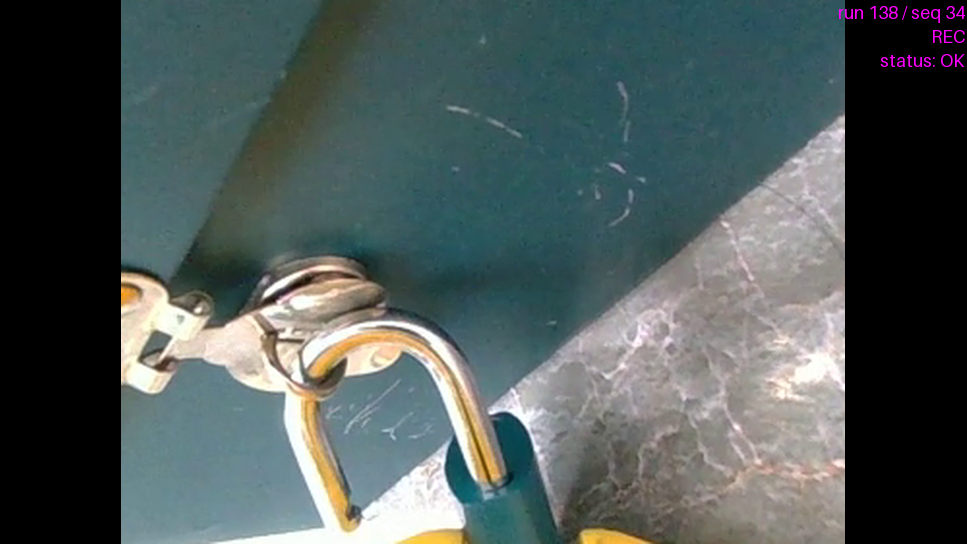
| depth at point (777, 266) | 0.09 metres |
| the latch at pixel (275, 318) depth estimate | 0.07 metres |
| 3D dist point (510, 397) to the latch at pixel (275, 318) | 0.05 metres |
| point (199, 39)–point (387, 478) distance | 0.10 metres |
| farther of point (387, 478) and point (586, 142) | Point (387, 478) |
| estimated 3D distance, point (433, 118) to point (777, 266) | 0.05 metres |
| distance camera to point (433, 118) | 0.06 metres |
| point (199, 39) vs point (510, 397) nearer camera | Point (199, 39) |
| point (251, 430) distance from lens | 0.10 metres |
